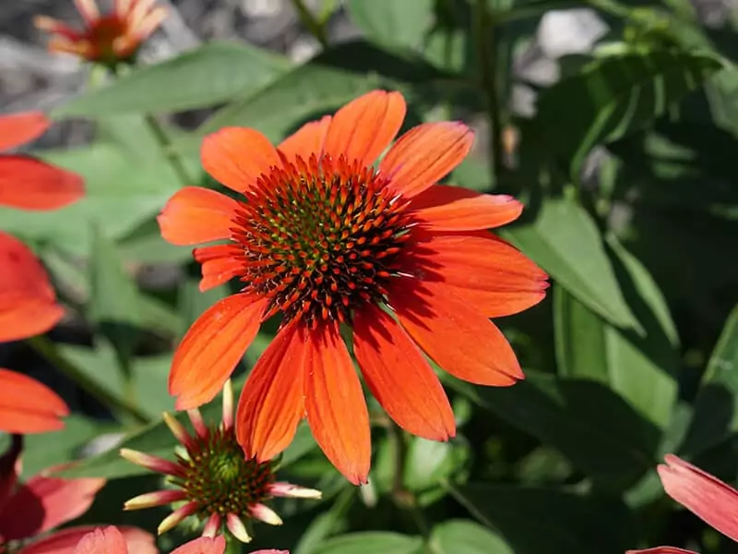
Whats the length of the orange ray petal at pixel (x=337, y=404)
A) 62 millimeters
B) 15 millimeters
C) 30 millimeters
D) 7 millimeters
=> C)
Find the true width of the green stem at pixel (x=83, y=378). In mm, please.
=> 3 millimeters
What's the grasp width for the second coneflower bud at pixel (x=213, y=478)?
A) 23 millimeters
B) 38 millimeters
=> B)
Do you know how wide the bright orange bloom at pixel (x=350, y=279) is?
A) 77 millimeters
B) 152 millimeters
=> A)
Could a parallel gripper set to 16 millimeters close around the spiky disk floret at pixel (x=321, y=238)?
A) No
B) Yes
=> A)
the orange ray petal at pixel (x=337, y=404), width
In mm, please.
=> 11 millimeters
